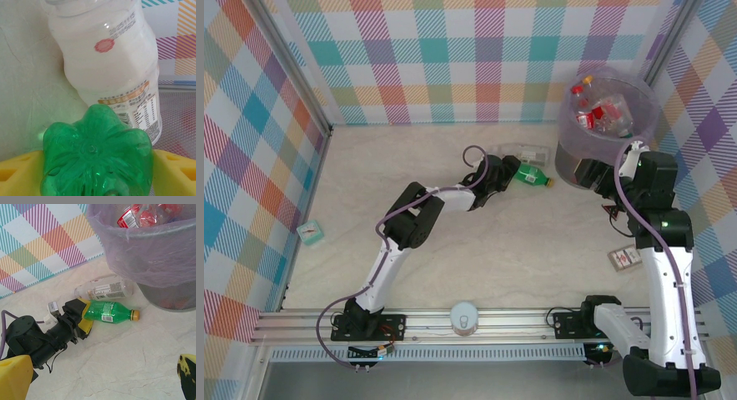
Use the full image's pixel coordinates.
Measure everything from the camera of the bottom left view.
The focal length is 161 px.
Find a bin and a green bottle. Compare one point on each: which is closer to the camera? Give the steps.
Bin: pixel (169, 249), depth ≈ 19.2 cm
Green bottle: pixel (108, 312), depth ≈ 43.2 cm
Compare the depths: 19.2 < 43.2
Answer: bin
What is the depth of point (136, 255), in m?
0.22
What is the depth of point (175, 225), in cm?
17.0
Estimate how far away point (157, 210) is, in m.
0.29
